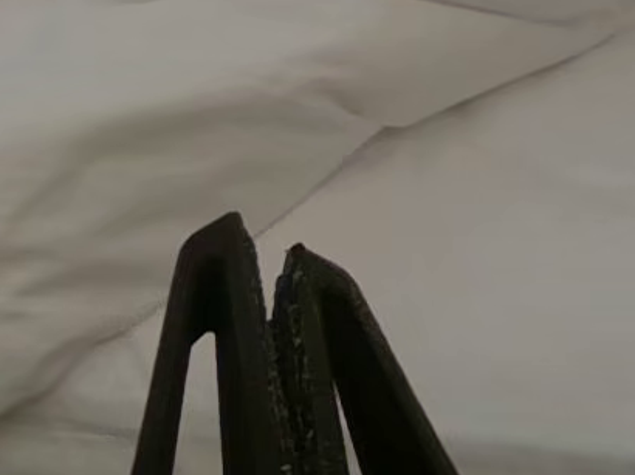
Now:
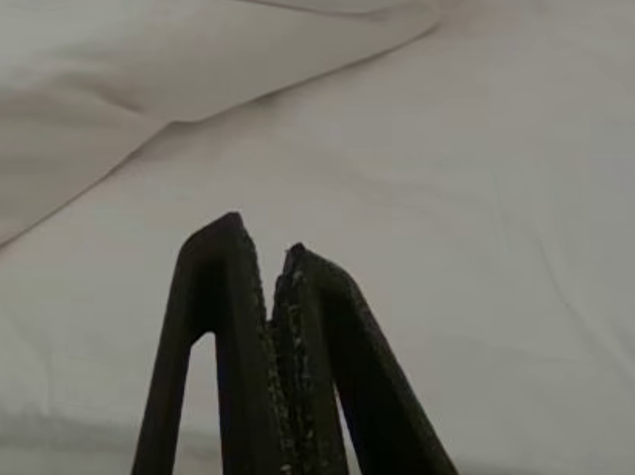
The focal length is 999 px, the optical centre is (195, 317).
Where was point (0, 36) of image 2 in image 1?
[243, 40]
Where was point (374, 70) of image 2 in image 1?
[562, 75]
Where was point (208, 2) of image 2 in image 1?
[430, 7]
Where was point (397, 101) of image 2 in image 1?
[592, 106]
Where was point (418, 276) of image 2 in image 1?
out of view
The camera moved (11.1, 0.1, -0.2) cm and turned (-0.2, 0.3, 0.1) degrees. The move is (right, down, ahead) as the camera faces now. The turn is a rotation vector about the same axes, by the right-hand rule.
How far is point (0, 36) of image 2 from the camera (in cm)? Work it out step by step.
Match in image 1: (243, 40)
Lens distortion: small
Without the rotation = (243, 40) rotated by (0.2, -0.3, -0.1) degrees = (237, 36)
Shift in x = 237 - 0 = 237 px
Pixels from centre = 237 - 195 = 42 px
Depth = (focal length * move right - pixels from centre * move ahead) / shift = (999 * 11.1 - 42 * (-0.2)) / 237 = (11088.9 - (-8.4)) / 237 = 11097.3 / 237 = 46.8 cm
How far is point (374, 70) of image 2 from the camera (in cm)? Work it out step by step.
Match in image 1: (562, 75)
Lens distortion: small
Without the rotation = (562, 75) rotated by (0.2, -0.3, -0.1) degrees = (556, 71)
Shift in x = 556 - 374 = 182 px
Pixels from centre = 556 - 195 = 361 px
Depth = (focal length * move right - pixels from centre * move ahead) / shift = (999 * 11.1 - 361 * (-0.2)) / 182 = (11088.9 - (-72.2)) / 182 = 11161.1 / 182 = 61.3 cm
